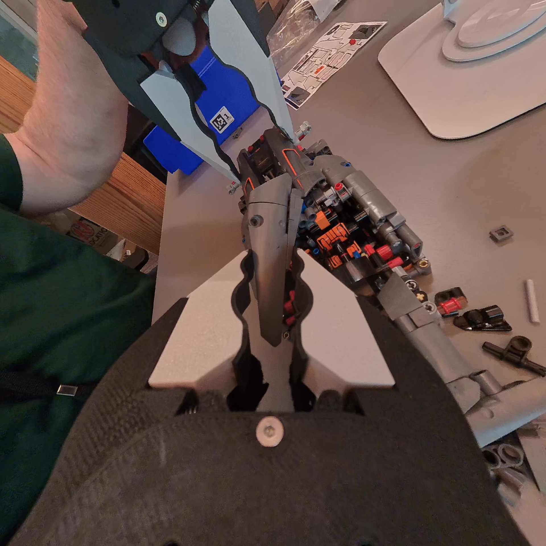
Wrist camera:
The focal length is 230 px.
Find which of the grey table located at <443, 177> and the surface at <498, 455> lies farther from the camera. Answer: The grey table located at <443, 177>.
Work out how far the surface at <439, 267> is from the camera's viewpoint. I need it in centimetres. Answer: 15.8 centimetres.
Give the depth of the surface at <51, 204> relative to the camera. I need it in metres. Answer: 0.341 metres.
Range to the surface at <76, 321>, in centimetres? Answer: 26.4 centimetres.
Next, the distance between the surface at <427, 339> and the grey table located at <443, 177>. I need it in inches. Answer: 5.8 inches.
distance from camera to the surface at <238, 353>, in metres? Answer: 0.071 metres.
